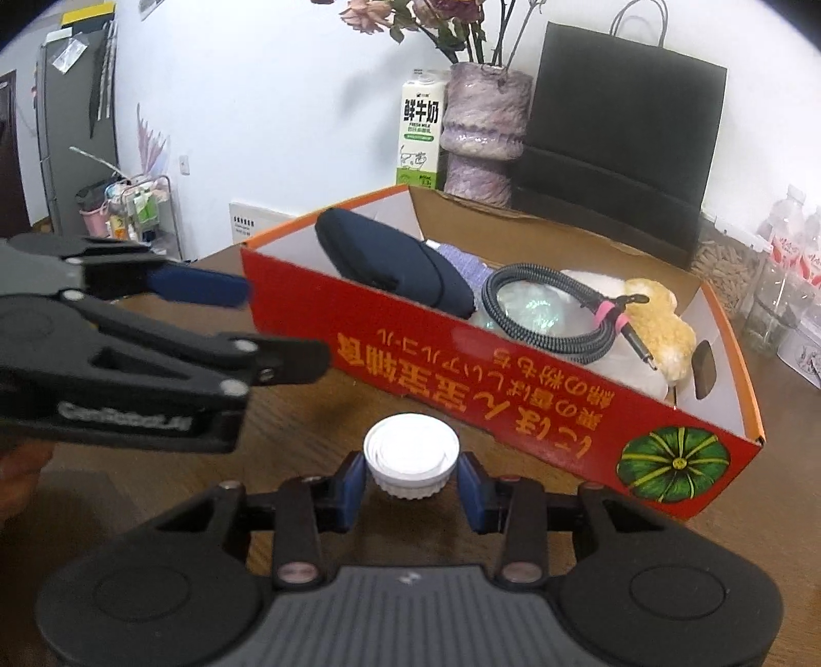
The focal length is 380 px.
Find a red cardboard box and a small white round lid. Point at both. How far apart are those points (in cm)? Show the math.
Red cardboard box: pixel (513, 380), depth ≈ 17.5 cm
Small white round lid: pixel (411, 457), depth ≈ 14.2 cm
Gap in the image plane ≈ 5.6 cm
Depth gap = 17.5 - 14.2 = 3.3 cm
Distance = √(gap in the image plane² + depth gap²) = √(5.6² + 3.3²) = 6.5 cm
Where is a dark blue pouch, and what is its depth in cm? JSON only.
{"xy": [395, 267], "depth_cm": 19.8}
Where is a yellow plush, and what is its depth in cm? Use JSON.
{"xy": [662, 329], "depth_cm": 23.2}
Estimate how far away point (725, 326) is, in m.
0.208
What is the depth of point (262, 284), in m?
0.234
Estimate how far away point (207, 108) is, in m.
0.935
